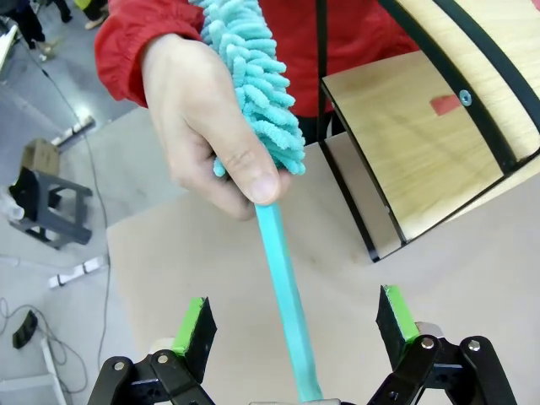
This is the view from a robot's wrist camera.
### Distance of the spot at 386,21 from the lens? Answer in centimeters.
Approx. 42.9 centimeters.

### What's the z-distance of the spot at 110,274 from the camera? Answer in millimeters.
Approx. 1408 millimeters.

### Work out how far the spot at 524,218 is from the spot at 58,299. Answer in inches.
Approx. 79.6 inches.

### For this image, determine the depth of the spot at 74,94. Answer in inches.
Approx. 76.0 inches.

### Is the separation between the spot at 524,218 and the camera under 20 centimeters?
No.

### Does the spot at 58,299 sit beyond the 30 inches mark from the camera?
Yes.

